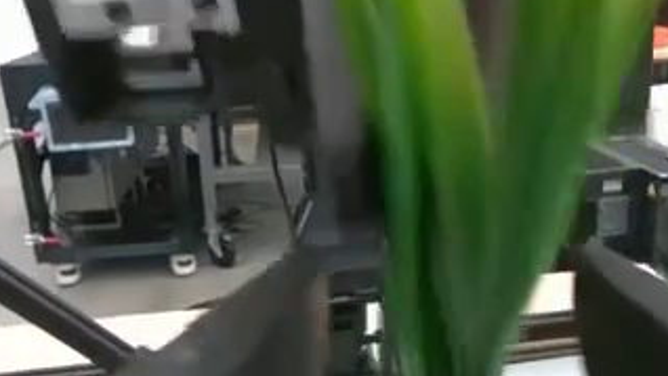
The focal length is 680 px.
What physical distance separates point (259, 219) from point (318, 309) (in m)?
3.078

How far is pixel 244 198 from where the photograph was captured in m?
3.176

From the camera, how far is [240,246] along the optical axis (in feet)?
9.582

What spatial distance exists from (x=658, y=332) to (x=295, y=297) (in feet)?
0.141

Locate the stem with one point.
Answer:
[450,194]

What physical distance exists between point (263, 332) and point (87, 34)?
102 millimetres

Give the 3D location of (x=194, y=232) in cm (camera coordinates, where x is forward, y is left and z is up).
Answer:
(283.6, 56.3, -17.7)

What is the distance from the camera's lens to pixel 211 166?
284.4cm

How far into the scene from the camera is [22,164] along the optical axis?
102.25 inches

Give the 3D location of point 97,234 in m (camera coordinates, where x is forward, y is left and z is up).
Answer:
(2.764, 0.925, -0.179)

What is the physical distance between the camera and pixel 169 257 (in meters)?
2.834

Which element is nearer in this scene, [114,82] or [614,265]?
[614,265]

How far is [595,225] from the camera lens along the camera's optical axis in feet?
7.152

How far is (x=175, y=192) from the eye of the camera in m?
2.929

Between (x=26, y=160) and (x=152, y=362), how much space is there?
9.053 feet

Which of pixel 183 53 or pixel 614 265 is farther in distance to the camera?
pixel 183 53

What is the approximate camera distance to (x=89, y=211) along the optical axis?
2.707m
